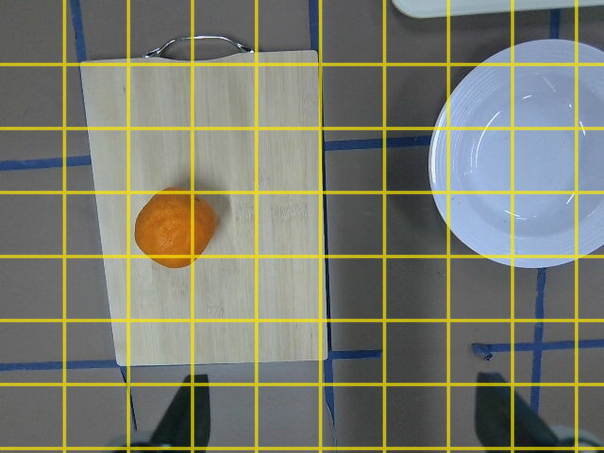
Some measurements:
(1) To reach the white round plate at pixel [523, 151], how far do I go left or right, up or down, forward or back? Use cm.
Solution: 21.7 cm right, 10.6 cm up and 30.8 cm forward
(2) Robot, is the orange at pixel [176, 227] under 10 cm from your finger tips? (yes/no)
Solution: no
